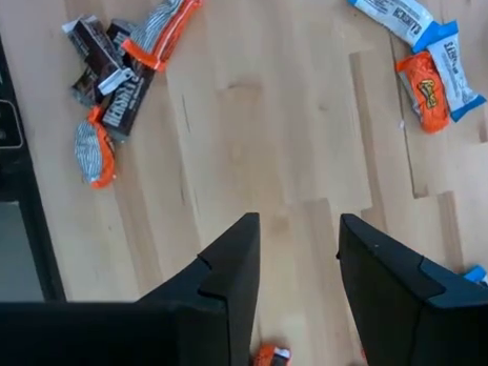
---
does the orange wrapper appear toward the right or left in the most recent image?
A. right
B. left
A. right
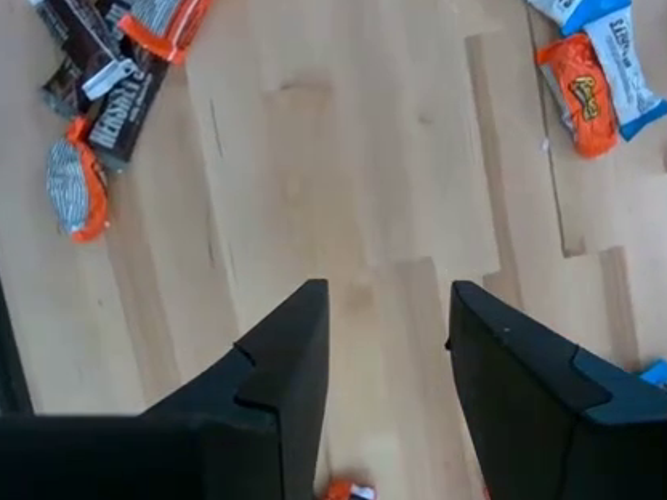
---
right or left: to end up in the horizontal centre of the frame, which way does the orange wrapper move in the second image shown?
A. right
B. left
B. left
